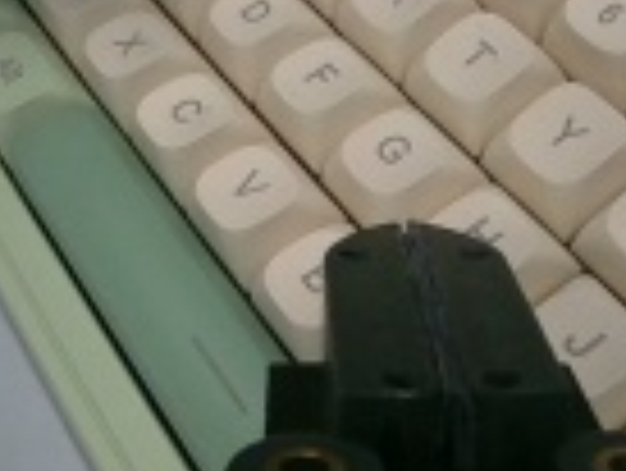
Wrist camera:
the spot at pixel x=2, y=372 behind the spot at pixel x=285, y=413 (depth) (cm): 8.8
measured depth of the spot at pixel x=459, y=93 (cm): 14.2
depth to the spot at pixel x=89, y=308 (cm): 14.4
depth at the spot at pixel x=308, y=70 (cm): 15.1
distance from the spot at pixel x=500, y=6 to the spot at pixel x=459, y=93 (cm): 1.8
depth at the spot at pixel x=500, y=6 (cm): 15.1
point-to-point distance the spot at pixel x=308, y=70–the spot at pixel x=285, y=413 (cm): 8.0
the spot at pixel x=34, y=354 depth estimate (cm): 14.6
